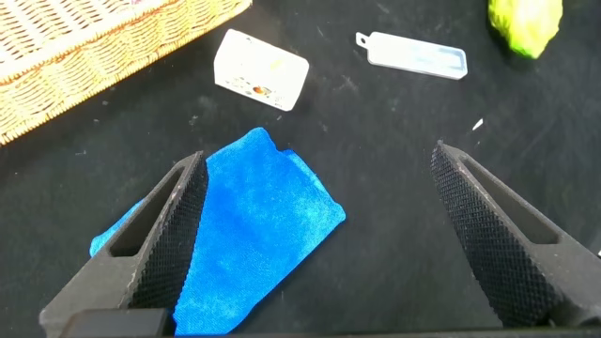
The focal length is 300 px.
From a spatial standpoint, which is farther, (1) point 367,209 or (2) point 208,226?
(1) point 367,209

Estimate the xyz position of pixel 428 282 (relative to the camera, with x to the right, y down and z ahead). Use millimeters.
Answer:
(130, 111, 293)

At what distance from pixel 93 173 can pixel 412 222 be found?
298mm

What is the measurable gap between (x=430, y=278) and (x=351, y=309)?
0.286ft

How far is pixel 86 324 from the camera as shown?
0.191 ft

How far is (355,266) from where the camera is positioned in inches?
11.05

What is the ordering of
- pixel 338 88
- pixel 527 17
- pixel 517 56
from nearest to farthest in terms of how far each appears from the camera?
pixel 338 88, pixel 527 17, pixel 517 56

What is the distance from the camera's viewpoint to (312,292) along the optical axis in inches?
10.49

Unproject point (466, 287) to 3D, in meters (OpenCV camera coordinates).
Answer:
(0.171, 0.120, 0.300)

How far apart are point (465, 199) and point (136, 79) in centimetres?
29.0

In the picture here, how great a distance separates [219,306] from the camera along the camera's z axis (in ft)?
0.717

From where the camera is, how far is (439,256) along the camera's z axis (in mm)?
302

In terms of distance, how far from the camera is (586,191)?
1.221 ft

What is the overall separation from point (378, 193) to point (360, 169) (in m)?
0.031

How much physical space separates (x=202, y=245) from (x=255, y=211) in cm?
4.7

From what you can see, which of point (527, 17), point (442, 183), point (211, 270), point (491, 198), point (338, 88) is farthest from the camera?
point (527, 17)

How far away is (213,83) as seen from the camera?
29.8 cm

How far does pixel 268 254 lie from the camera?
0.235m

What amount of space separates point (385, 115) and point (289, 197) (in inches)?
6.12

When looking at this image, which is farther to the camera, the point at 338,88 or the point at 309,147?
the point at 338,88

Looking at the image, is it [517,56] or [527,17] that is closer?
[527,17]

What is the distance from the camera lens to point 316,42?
33.6cm

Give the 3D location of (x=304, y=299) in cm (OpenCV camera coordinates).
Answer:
(0.9, 11.4, 26.4)
